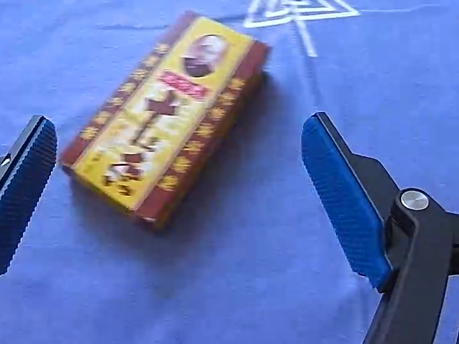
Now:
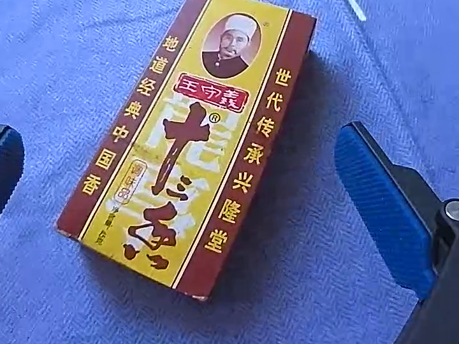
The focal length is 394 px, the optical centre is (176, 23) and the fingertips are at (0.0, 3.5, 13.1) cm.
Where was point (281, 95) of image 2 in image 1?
[232, 95]
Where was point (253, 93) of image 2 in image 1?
[213, 91]
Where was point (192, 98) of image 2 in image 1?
[169, 86]
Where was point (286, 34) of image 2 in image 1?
[247, 55]
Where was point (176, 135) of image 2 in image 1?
[154, 109]
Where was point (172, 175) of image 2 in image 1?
[146, 134]
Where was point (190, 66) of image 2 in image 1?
[172, 65]
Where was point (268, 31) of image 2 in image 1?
[234, 50]
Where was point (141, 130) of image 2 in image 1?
[129, 102]
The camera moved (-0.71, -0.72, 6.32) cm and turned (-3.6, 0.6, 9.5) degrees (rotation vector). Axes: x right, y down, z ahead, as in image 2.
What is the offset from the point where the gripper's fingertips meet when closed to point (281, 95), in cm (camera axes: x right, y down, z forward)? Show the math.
In image 1: (232, 95)
Lens distortion: small
Corrected for the turn = (232, 95) rotated by (3.6, -0.6, -9.5) degrees = (236, 60)
Parallax in x = 236 - 281 = -45 px
Pixels from centre = 236 - 176 = 60 px
Depth = (focal length * move right - pixels from centre * move ahead) / parallax = (394 * (-0.71) - 60 * 6.32) / (-45) = (-279.74 - 379.2) / (-45) = -658.94 / (-45) = 14.6 cm
Right of the camera: about 4.0 cm
Down from the camera: about 2.8 cm
Offset = (right, down, depth) - fingertips = (4.0, 2.8, 14.6) - (0.0, 3.5, 13.1) = (4.0, -0.7, 1.5) cm
If I closed now, would that point be between the fingertips? no
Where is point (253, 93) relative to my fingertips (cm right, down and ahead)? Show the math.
In image 1: (213, 91)
Lens distortion: small
Corrected for the turn = (213, 91) rotated by (3.6, -0.6, -9.5) degrees = (217, 59)
Parallax in x = 217 - 253 = -36 px
Pixels from centre = 217 - 176 = 41 px
Depth = (focal length * move right - pixels from centre * move ahead) / parallax = (394 * (-0.71) - 41 * 6.32) / (-36) = (-279.74 - 259.12) / (-36) = -538.86 / (-36) = 15.0 cm
Right of the camera: about 3.0 cm
Down from the camera: about 2.8 cm
Offset = (right, down, depth) - fingertips = (3.0, 2.8, 15.0) - (0.0, 3.5, 13.1) = (3.0, -0.7, 1.9) cm
If I closed now, would that point be between the fingertips? no
